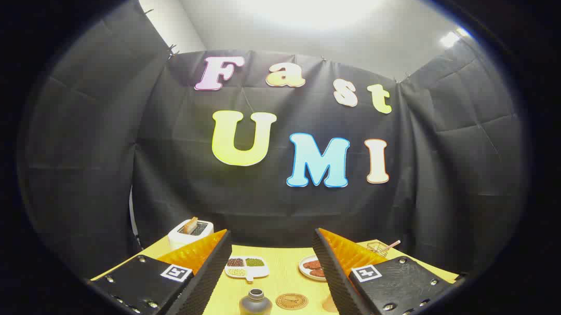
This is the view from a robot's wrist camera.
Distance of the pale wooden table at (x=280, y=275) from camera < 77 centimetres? Yes
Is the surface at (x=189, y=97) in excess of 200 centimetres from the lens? No
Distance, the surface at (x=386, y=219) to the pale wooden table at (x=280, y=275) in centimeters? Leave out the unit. 77.2
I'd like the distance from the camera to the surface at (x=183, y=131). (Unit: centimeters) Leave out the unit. 73.5
